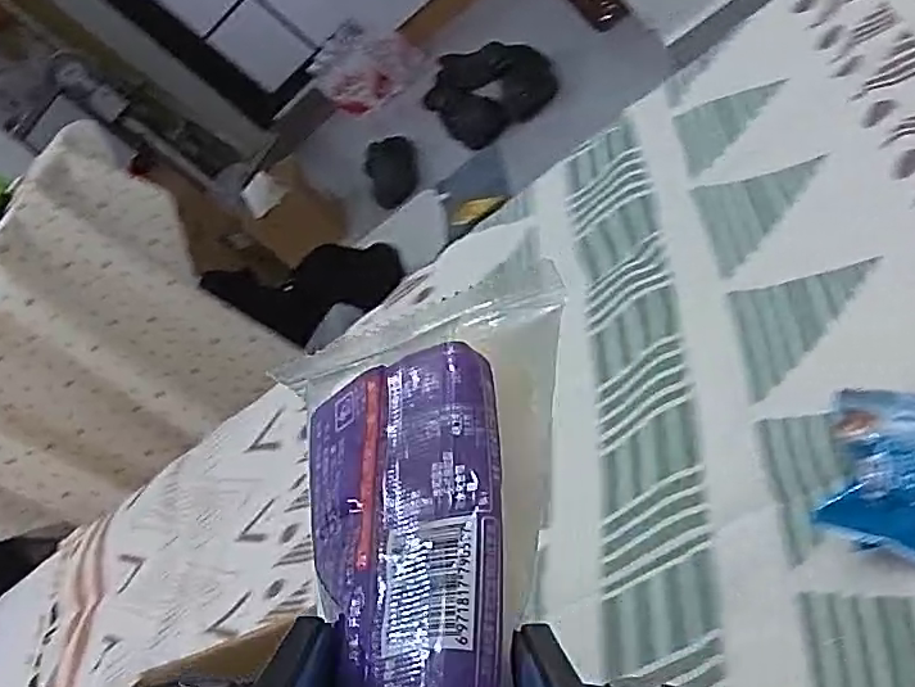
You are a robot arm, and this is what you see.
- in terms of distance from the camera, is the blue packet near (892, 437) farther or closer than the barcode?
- Farther.
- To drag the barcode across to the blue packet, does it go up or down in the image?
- Up.
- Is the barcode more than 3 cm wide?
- No.
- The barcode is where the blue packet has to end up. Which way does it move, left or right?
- Left.
